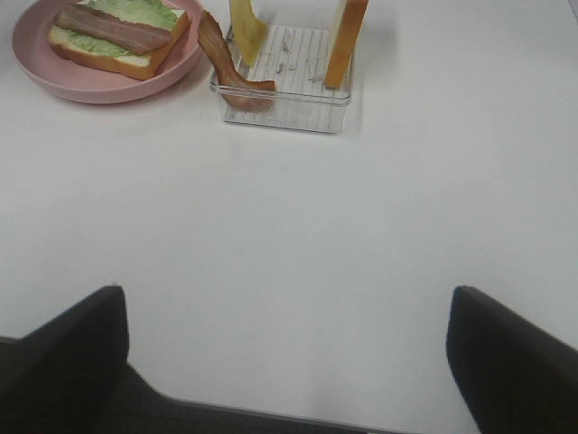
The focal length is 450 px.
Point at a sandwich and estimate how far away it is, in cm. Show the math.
Pixel: (123, 36)
Opposite edges: (55, 17), (173, 45)
Size in pixels = √((173 - 55)² + (45 - 17)²) = 121 px
Actual size ≈ 12.7 cm
Distance from the camera = focal length × actual size / size in pixels = 450 × 12.7 / 121 = 47.2 cm
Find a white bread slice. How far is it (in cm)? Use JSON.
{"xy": [141, 67], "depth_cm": 45.7}
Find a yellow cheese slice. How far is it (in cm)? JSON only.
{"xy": [249, 31], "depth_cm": 49.5}
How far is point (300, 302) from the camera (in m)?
0.339
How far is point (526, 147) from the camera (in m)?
0.436
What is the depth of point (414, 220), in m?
0.385
